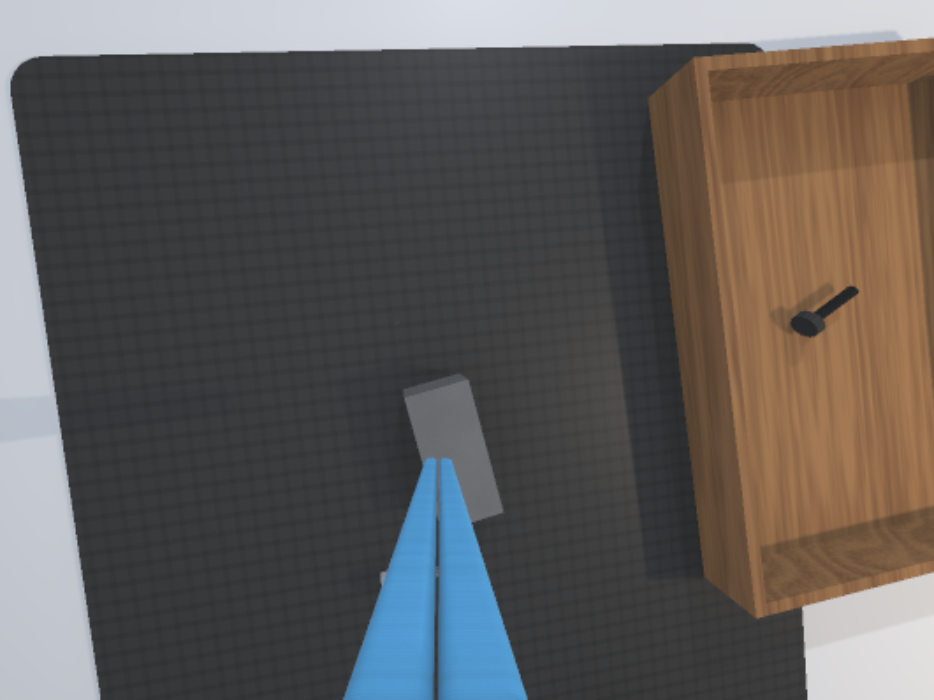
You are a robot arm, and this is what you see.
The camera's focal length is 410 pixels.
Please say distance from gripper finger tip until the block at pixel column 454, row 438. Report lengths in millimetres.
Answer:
44 mm
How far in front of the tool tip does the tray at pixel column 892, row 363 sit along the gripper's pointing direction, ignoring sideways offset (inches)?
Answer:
4.0 in
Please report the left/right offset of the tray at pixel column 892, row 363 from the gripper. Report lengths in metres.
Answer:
right by 0.272 m
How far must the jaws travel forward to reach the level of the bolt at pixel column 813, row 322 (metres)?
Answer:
0.089 m
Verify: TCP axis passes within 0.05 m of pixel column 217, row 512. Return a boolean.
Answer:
false
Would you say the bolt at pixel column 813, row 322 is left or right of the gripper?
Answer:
right
